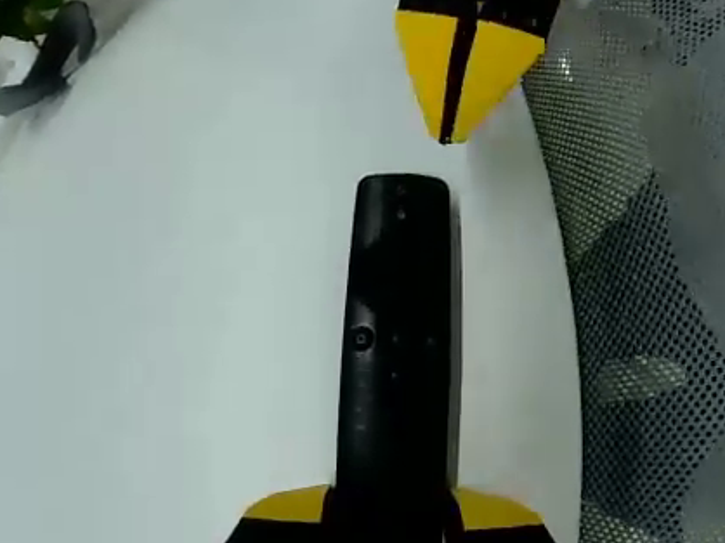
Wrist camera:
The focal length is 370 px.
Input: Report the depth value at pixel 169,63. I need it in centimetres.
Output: About 24.3 cm.
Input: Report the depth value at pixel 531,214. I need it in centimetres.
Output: About 14.9 cm.
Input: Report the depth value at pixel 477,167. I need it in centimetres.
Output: About 16.1 cm.
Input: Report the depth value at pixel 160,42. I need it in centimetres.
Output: About 26.6 cm.
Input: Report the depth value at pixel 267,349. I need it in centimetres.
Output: About 14.6 cm.
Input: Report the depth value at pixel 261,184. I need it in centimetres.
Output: About 17.5 cm.
